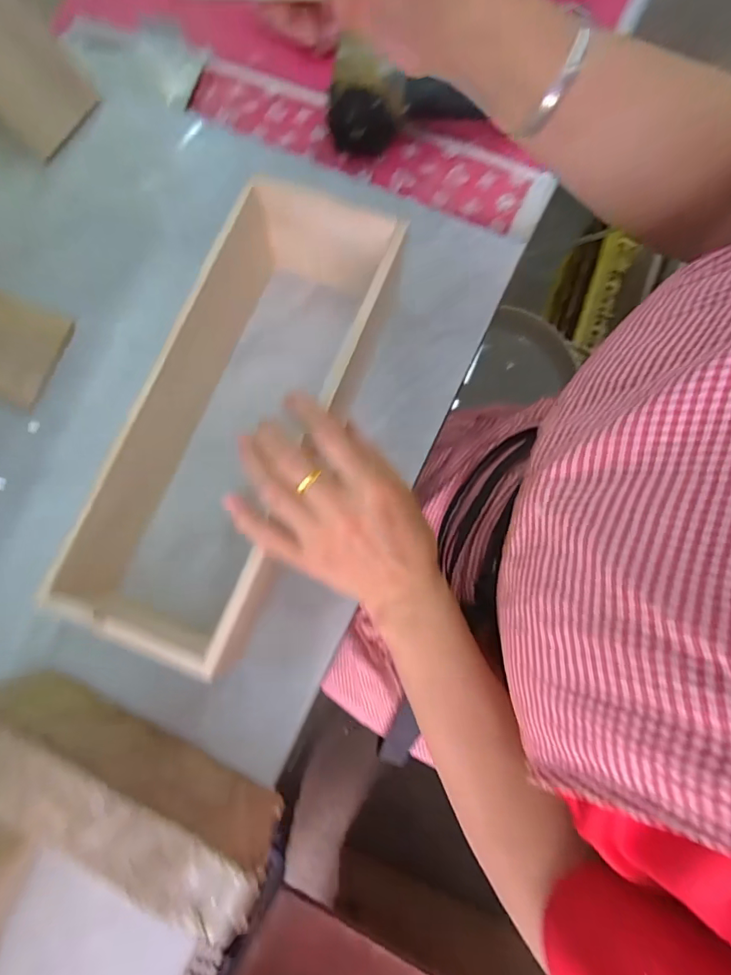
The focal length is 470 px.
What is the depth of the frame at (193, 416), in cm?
35.0
